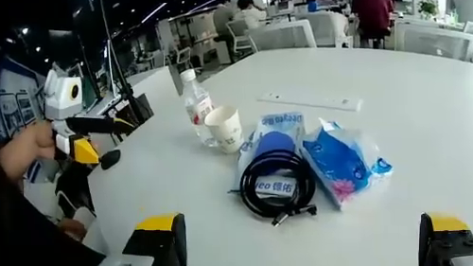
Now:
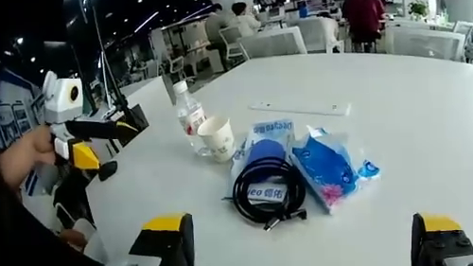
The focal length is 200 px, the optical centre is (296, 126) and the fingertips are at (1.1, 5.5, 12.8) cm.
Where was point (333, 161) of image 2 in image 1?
[345, 156]
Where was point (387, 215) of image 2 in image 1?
[397, 213]
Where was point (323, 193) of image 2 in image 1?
[334, 189]
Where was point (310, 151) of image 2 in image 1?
[322, 145]
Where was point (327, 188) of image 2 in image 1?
[339, 184]
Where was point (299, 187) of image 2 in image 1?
[309, 182]
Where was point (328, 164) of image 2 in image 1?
[340, 159]
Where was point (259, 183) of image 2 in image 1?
[268, 176]
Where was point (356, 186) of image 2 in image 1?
[369, 182]
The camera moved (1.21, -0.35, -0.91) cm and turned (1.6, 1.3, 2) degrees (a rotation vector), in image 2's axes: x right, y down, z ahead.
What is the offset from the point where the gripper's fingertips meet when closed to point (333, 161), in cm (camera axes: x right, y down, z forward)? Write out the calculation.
Match in image 1: (345, 156)
Lens distortion: small
With the camera's turn undone = (345, 156) rotated by (-1.6, -1.3, -2) degrees = (342, 160)
Shift in x = 342 - 333 = 9 px, too small to triangulate
Depth by eye ≈ 30.7 cm
Right of the camera = (x - centre x) * depth / focal length = (333 - 296) * 30.7 / 200 = 5.7 cm
Down from the camera = (y - centre y) * depth / focal length = (161 - 126) * 30.7 / 200 = 5.4 cm
From the fingertips = (right, down, depth) - fingertips = (5.7, 5.4, 30.7) - (1.1, 5.5, 12.8) = (4.6, -0.1, 17.9) cm
Between the fingers? no
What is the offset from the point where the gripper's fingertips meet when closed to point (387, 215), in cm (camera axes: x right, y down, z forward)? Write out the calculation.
Match in image 1: (397, 213)
Lens distortion: too large to triangulate
Depth by eye ≈ 26.4 cm
Right of the camera ≈ 13.9 cm
Down from the camera ≈ 13.7 cm
From the fingertips = (right, down, depth) - fingertips = (13.9, 13.7, 26.4) - (1.1, 5.5, 12.8) = (12.8, 8.2, 13.6) cm
Between the fingers? no
